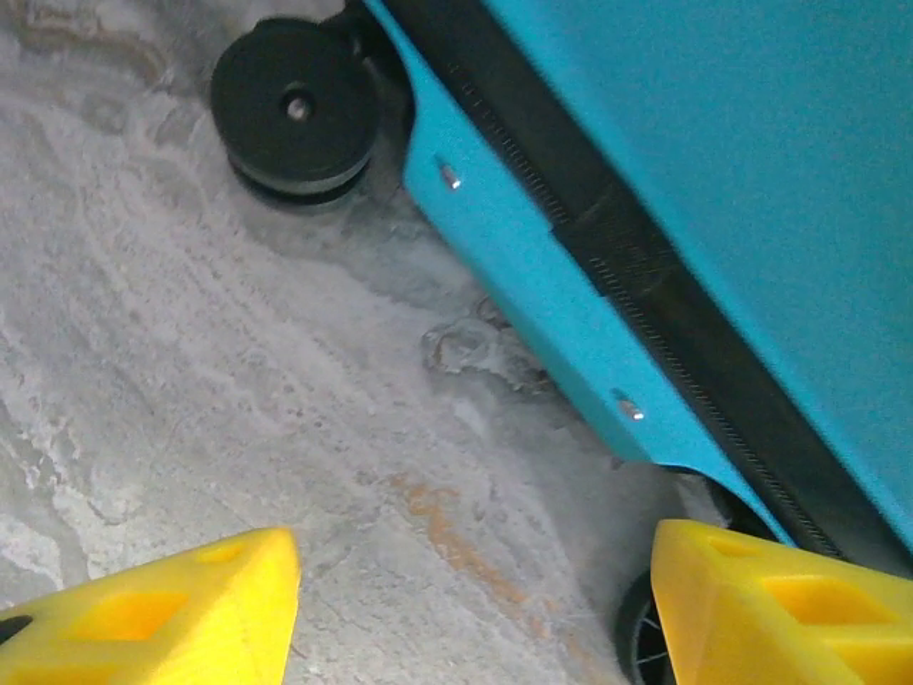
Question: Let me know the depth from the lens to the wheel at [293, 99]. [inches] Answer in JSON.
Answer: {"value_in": 7.7}

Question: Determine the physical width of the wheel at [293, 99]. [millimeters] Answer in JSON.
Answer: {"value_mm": 58}

